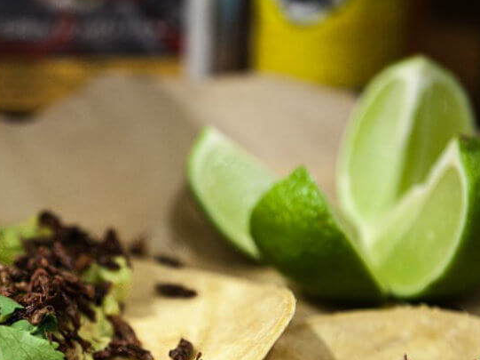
Width of the lime wedge located at (397,136) please. -> approximately 2.9 cm
What length does the lime wedge located at (397,136) have? -> approximately 5.4 cm
